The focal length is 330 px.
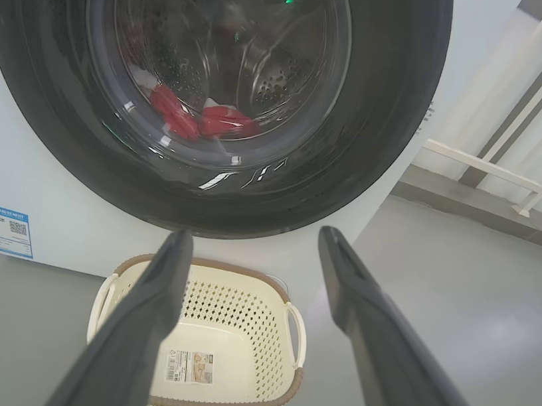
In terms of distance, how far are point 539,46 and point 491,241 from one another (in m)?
0.77

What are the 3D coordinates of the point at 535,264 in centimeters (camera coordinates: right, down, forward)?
(104.3, 24.3, 131.8)

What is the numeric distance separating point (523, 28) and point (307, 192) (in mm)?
1298

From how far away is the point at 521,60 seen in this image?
1.22m

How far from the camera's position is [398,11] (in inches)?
12.20

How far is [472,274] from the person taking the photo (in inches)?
42.87

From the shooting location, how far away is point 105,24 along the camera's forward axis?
1.153ft

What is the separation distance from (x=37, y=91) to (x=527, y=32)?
1.54 meters

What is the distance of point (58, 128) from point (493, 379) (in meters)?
0.99

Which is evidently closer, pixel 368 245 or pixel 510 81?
pixel 368 245

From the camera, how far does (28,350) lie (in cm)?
46.0

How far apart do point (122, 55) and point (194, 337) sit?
1.511 feet

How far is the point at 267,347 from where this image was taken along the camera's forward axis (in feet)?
1.79

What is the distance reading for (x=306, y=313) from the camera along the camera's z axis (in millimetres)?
704

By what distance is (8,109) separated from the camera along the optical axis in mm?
374

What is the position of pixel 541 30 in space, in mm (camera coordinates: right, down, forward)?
(983, -626, 1147)

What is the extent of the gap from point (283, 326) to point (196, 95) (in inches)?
14.98

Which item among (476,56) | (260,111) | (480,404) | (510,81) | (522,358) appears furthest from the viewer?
(510,81)

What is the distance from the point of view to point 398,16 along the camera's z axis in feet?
1.02

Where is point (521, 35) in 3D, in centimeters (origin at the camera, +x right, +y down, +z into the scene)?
(92.1, -61.7, 116.7)

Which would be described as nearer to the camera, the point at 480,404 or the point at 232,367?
the point at 232,367

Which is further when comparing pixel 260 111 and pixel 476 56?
pixel 260 111

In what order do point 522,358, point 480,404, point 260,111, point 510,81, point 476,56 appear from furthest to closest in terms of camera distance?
1. point 510,81
2. point 522,358
3. point 480,404
4. point 260,111
5. point 476,56
